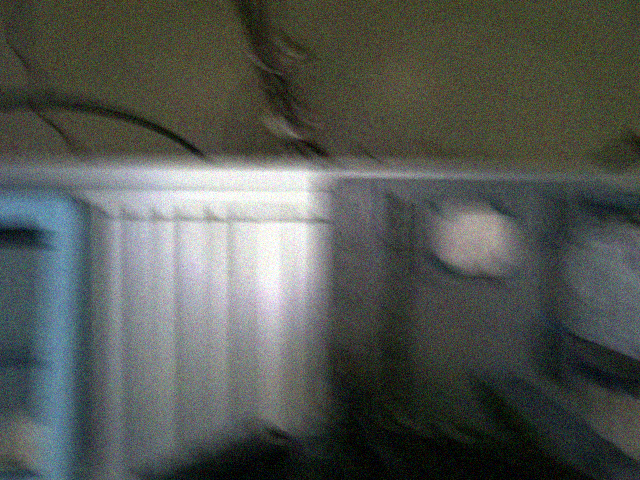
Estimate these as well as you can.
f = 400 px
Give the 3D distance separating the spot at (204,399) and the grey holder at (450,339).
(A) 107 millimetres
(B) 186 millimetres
B
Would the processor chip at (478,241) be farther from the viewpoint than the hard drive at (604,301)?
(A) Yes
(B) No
A
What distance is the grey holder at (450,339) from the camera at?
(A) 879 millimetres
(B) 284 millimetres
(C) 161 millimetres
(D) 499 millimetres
B
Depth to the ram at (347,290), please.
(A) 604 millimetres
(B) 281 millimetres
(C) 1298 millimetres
B
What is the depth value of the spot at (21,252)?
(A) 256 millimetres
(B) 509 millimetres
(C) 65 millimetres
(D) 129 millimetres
A
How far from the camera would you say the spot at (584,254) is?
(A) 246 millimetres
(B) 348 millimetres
A
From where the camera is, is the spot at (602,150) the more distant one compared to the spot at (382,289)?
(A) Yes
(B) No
A
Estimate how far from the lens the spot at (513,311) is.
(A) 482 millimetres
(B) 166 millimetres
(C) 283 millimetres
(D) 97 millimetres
C
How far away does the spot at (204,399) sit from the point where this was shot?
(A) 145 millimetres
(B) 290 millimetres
B
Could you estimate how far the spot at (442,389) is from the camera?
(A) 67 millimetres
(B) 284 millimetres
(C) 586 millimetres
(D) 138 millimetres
B
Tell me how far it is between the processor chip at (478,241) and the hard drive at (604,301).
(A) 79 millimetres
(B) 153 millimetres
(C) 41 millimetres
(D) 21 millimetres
A
